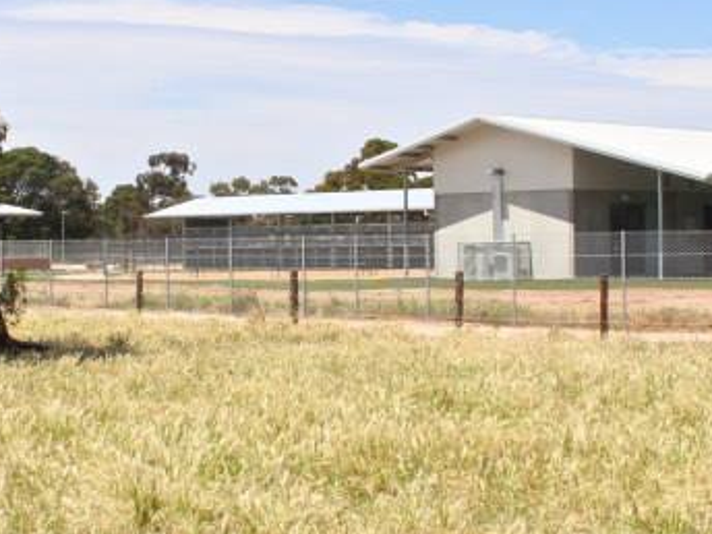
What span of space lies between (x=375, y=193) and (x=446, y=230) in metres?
28.4

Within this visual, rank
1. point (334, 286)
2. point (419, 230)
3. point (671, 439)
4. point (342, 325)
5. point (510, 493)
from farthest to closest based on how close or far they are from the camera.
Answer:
point (419, 230) > point (334, 286) > point (342, 325) > point (671, 439) > point (510, 493)

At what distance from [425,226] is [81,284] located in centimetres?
2512

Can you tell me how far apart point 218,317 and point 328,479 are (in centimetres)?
2022

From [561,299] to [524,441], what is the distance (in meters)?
22.4

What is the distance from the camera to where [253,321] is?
25.6m

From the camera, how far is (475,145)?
1819 inches

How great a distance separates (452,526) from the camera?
7347 millimetres

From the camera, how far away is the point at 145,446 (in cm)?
946

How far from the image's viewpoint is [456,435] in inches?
390

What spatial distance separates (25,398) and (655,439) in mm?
5802

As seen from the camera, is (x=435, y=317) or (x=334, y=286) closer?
(x=435, y=317)

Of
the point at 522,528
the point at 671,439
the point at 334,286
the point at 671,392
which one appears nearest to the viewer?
the point at 522,528

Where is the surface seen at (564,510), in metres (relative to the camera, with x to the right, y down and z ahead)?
(1.13, 1.34, 7.90)

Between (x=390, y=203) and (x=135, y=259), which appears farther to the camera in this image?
(x=390, y=203)

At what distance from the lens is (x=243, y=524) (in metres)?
7.16

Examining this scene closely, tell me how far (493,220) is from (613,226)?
3.86m

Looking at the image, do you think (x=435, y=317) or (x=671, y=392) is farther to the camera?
(x=435, y=317)

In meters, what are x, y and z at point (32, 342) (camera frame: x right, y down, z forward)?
(-5.02, 1.18, 21.20)

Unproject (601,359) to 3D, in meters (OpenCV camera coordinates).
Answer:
(2.79, 1.05, 16.46)

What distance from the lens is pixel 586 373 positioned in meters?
14.6

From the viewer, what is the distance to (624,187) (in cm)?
4543

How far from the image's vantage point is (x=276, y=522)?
7172mm
